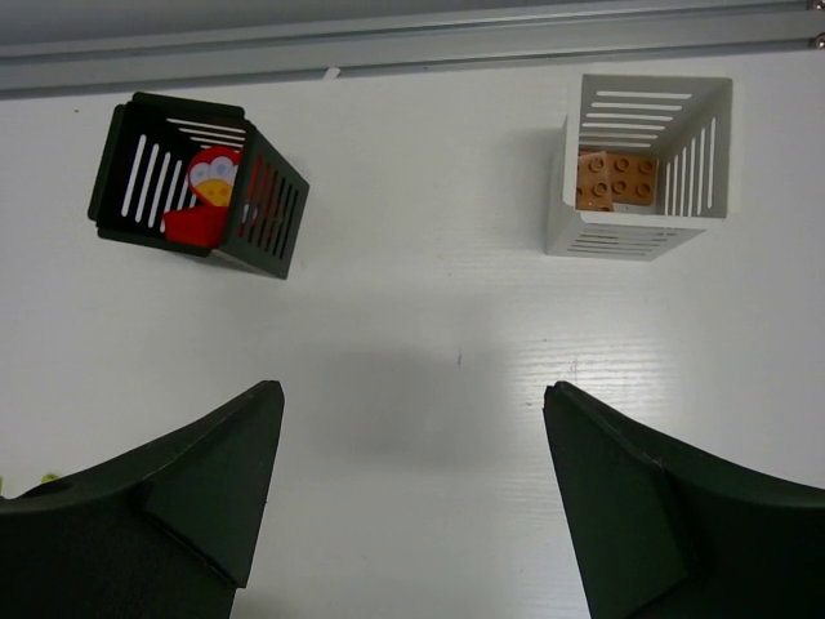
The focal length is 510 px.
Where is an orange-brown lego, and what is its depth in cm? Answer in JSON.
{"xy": [616, 178], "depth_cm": 34.7}
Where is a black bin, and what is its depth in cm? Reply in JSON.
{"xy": [277, 213], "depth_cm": 33.4}
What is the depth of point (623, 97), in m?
0.28
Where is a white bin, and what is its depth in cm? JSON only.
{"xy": [641, 239], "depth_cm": 28.8}
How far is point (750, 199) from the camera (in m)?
0.35
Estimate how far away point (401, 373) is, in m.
0.36
